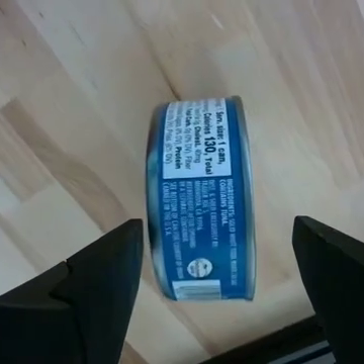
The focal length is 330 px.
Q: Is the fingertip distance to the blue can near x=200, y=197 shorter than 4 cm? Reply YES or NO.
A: YES
